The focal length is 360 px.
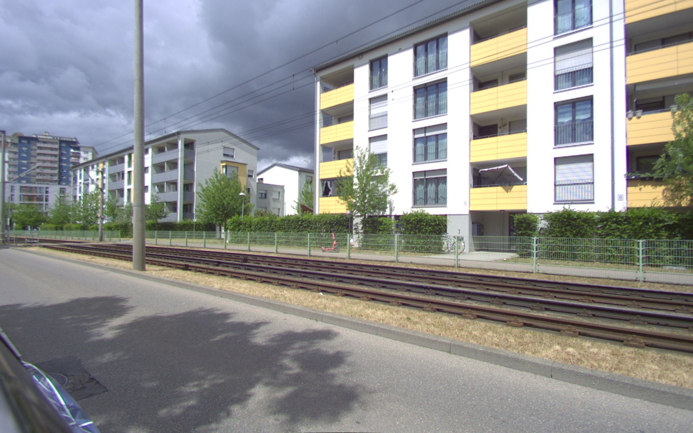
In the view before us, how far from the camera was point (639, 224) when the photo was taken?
1348 cm

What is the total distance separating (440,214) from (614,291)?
43.9ft

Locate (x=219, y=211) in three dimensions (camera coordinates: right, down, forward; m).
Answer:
(-10.67, -0.34, 31.57)

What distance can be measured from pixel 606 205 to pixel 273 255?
1628 centimetres

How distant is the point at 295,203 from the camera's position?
194ft

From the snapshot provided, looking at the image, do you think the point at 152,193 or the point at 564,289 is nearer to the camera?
the point at 564,289

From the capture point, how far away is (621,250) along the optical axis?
1383 centimetres

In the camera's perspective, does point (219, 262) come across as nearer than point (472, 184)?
Yes

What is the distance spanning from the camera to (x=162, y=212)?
4235 cm

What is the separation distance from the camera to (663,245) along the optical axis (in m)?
13.2

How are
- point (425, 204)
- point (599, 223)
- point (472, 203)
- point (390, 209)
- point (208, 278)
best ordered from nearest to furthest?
1. point (208, 278)
2. point (599, 223)
3. point (472, 203)
4. point (425, 204)
5. point (390, 209)

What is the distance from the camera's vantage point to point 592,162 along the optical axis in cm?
1713

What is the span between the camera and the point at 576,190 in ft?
57.4

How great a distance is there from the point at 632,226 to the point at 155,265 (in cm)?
1897

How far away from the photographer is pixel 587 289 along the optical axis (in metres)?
8.96

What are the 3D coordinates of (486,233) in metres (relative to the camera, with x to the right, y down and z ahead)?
(8.94, 1.10, 22.16)

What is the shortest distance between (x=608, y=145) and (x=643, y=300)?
11.2 meters

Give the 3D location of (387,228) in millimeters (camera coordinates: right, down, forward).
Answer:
(2647, 736, 20716)

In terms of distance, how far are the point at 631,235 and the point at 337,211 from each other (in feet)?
58.7

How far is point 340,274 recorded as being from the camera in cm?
1225

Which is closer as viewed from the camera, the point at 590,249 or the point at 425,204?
the point at 590,249

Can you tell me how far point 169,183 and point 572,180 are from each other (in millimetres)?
46334

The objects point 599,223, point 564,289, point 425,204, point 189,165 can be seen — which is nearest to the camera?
point 564,289
